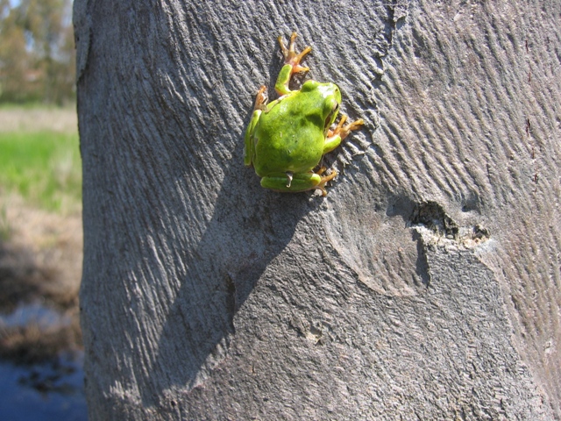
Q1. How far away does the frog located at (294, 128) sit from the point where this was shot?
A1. 201 mm

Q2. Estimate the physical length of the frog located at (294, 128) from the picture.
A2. 45 mm

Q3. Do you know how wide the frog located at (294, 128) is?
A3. 31 mm

